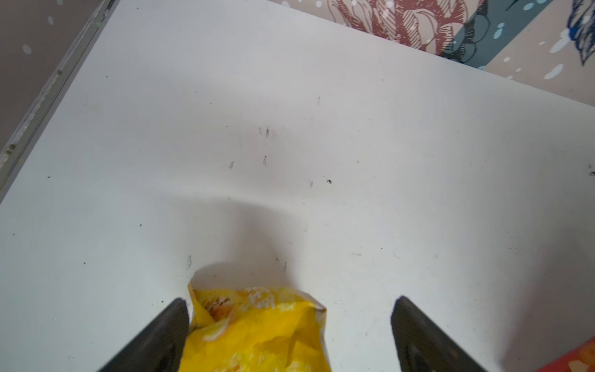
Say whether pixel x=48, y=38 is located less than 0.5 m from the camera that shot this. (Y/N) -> Y
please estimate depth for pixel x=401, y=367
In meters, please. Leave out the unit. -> 0.093
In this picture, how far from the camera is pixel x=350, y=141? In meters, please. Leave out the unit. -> 0.316
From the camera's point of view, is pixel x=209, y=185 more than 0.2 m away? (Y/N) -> Y
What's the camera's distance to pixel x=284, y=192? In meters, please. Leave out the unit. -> 0.277
